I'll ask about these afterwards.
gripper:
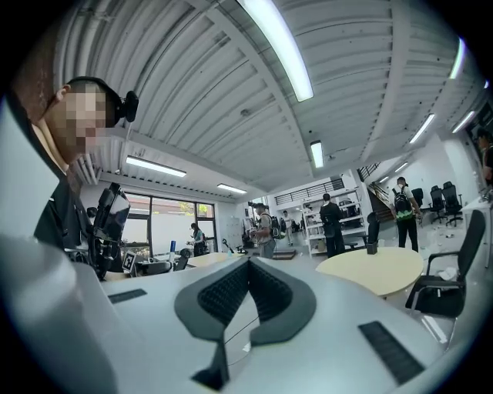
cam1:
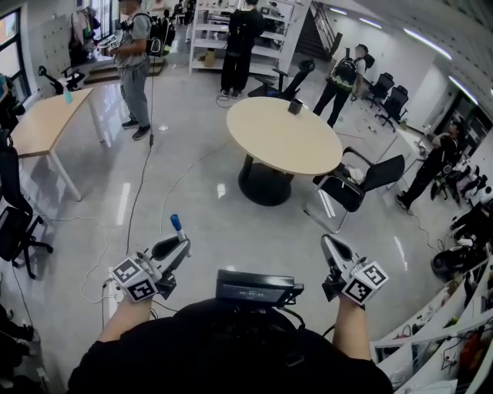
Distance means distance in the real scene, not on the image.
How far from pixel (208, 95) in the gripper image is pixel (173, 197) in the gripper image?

345 cm

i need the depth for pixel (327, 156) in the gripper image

284 cm

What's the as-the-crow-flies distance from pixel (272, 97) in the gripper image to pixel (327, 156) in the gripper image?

250 cm

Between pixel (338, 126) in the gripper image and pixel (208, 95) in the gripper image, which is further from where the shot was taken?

pixel (338, 126) in the gripper image

